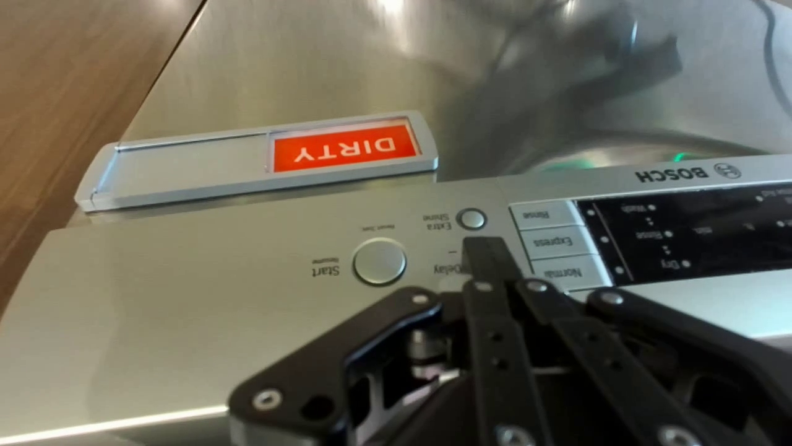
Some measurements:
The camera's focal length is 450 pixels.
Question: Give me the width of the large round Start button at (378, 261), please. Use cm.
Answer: It's about 2.2cm across.

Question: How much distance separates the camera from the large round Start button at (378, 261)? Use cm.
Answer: 18.3cm or so.

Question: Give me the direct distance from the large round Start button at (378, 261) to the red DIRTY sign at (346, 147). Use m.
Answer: Around 0.088m, point to point.

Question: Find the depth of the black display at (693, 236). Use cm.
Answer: 19.2cm, roughly.

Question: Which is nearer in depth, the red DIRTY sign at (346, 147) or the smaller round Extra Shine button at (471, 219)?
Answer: The smaller round Extra Shine button is closer.

